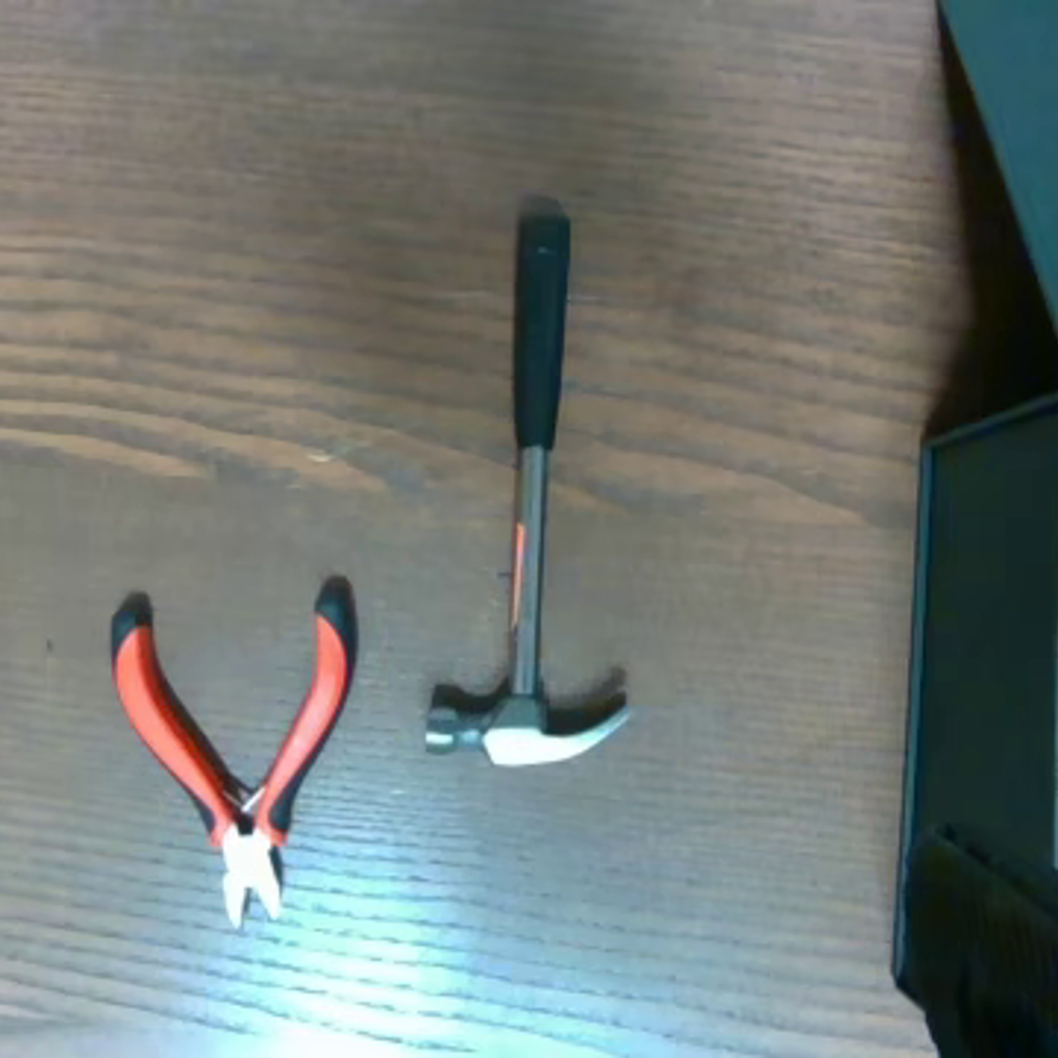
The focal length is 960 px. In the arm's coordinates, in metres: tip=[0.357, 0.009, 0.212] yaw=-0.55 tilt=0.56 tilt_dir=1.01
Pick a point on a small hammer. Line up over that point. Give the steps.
Small hammer: pixel (504, 721)
Where the gripper would land: (438, 704)
Offset right in the picture ≈ 0.021 m
Offset up in the picture ≈ -0.004 m
Picture right, in the arm's axes = (cos(yaw), sin(yaw)) = (cos(-0.55), sin(-0.55)) = (0.853, -0.523)
Picture up, in the arm's axes = (-sin(yaw), cos(yaw)) = (0.523, 0.853)
Move = offset right * picture right + offset up * picture up = 0.021 * (0.853, -0.523) + (-0.004) * (0.523, 0.853) = (0.016, -0.014) m
Goal = tip + move = (0.357, 0.009) + (0.016, -0.014) = (0.373, -0.005) m
Length of the move = sqrt(0.016^2 + (-0.014)^2) = 0.021 m
Lined up before moving (within 0.02 m)? 0.021 >= 0.02, so no
